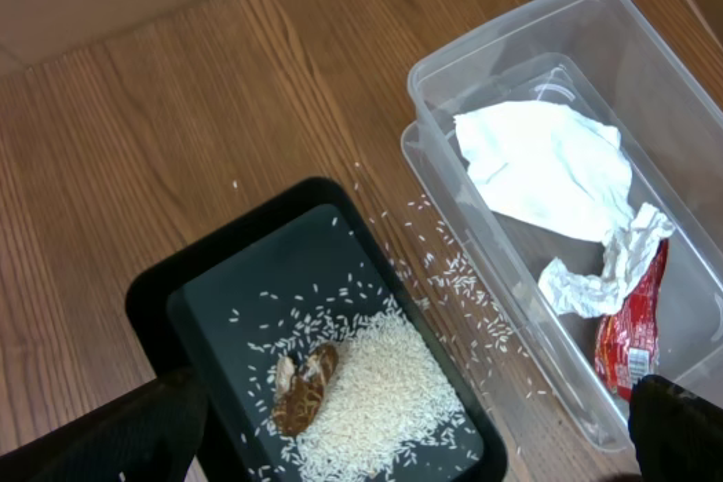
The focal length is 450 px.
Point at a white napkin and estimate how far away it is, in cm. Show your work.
Location: (548, 170)
Endpoints: (511, 102), (630, 291)
Size in the image = √((630 − 511)² + (291 − 102)²) = 223 px
True size ≈ 19.3 cm
Depth = focal length × true size ÷ size in the image = 450 × 19.3 ÷ 223 = 38.9 cm
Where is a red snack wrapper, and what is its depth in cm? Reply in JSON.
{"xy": [625, 360], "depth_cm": 35.8}
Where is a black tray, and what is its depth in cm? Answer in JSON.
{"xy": [278, 252], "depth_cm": 38.4}
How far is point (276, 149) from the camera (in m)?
0.411
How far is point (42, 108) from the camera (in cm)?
41.3
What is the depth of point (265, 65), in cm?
43.3
